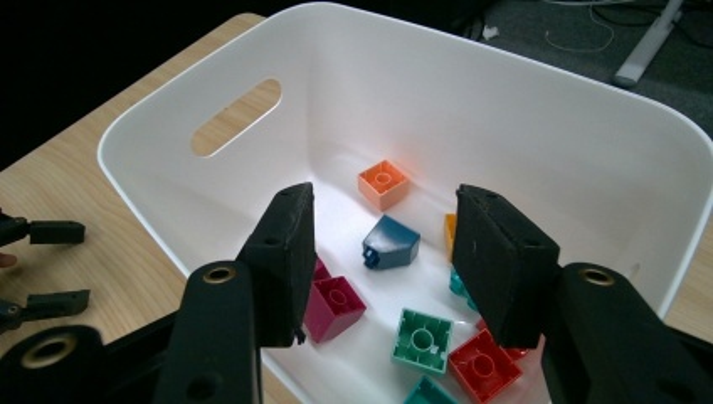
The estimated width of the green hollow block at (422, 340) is 3 cm.
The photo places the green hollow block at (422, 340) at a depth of 24 cm.
